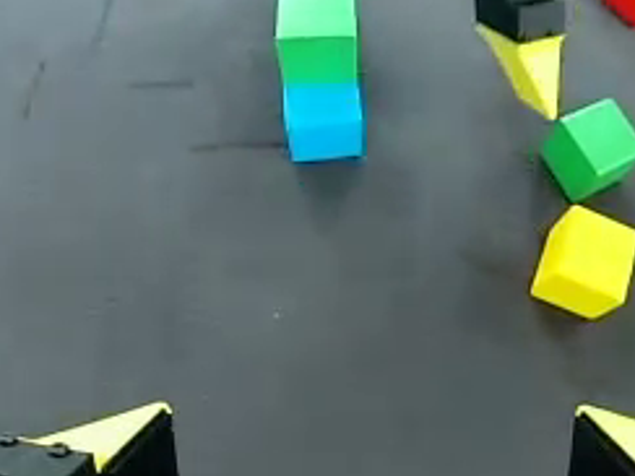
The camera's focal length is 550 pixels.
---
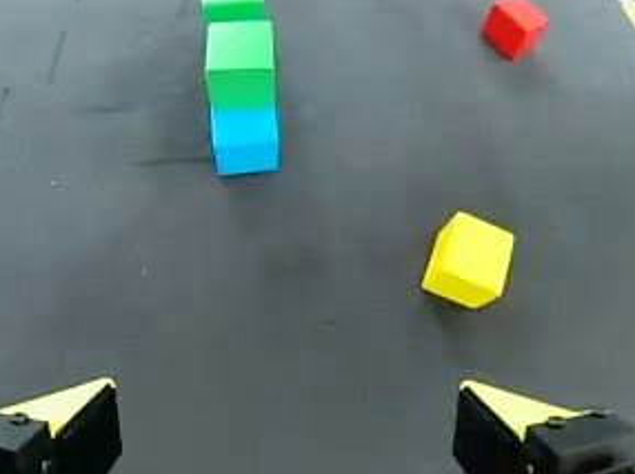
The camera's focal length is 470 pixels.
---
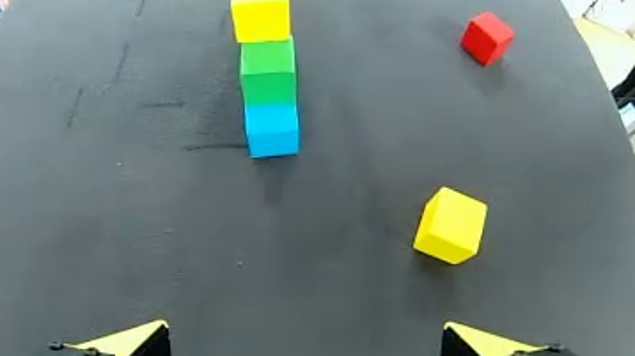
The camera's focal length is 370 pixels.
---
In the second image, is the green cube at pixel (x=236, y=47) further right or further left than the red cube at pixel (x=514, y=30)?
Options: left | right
left
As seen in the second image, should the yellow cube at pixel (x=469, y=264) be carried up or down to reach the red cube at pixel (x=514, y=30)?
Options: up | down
up
